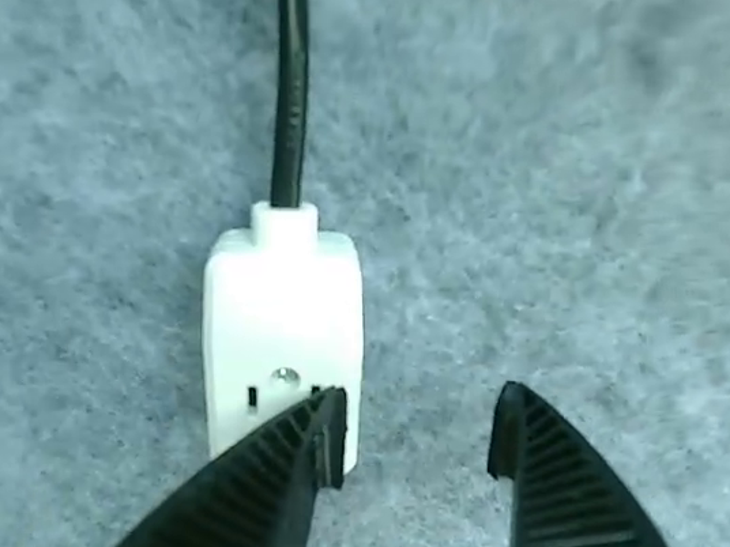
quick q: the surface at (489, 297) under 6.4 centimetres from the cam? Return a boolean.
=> false
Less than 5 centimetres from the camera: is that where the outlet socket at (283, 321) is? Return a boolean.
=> false
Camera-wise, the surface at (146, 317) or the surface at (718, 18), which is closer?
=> the surface at (718, 18)
